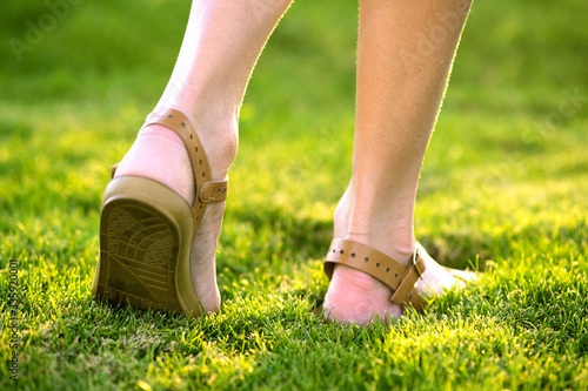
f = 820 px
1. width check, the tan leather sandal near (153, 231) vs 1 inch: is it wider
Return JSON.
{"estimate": true}
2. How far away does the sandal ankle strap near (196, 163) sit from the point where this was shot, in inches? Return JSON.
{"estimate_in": 27}
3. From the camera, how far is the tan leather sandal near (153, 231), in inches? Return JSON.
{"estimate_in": 25}
